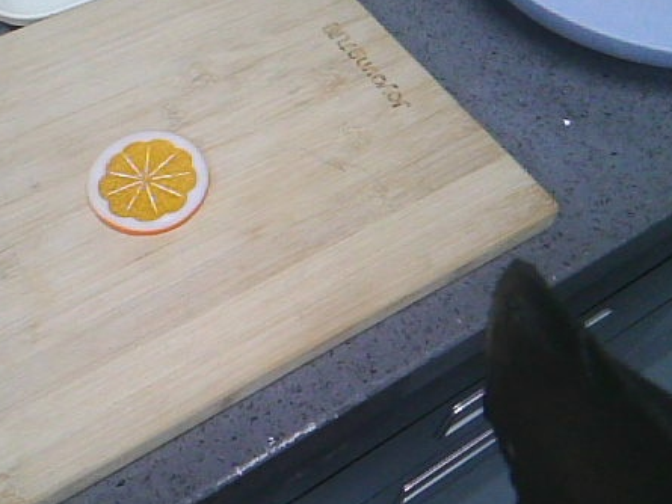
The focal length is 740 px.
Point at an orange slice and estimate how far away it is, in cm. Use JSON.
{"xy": [148, 178], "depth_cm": 34.9}
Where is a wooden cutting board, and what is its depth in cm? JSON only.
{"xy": [360, 190], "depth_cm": 34.6}
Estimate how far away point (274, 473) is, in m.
0.305
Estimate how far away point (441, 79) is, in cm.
39.6
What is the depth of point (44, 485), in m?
0.275
